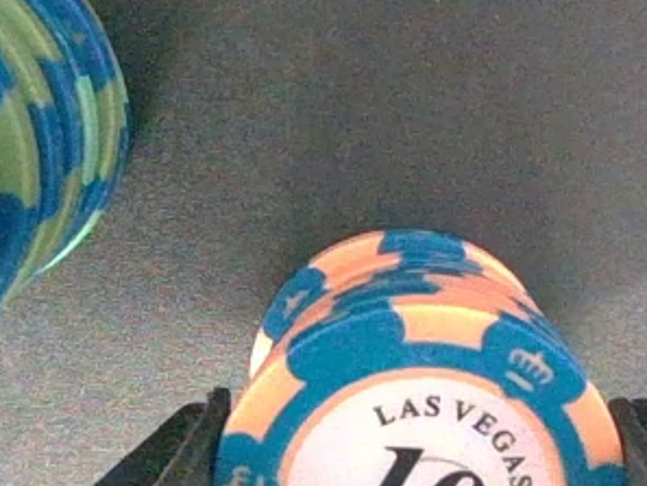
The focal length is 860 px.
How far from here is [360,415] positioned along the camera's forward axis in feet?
0.269

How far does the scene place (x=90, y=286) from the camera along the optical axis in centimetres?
11.5

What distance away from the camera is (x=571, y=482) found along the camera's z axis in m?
0.083

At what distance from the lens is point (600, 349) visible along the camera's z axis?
11.5 cm

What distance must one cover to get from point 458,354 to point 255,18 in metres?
0.050

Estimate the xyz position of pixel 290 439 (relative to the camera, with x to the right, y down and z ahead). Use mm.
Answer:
(-3, 18, 83)

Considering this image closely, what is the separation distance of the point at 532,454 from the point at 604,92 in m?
0.048

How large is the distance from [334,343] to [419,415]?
11 mm

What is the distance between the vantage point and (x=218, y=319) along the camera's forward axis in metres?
0.115

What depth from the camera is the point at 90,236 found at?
0.370ft

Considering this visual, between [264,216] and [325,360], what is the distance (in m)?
0.035

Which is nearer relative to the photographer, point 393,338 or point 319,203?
point 393,338

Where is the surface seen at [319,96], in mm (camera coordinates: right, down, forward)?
(0, -18, 107)

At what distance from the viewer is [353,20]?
0.104 meters

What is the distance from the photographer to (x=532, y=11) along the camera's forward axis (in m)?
0.102

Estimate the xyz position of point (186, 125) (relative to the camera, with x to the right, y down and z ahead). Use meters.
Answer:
(-0.017, -0.015, 0.108)

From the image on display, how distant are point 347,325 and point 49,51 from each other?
3.7 cm

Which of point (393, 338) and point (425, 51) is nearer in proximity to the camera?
point (393, 338)

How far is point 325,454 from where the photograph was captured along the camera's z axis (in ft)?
0.273

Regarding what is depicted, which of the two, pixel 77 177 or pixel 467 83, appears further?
pixel 467 83

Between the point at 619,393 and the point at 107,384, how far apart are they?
6.9 centimetres
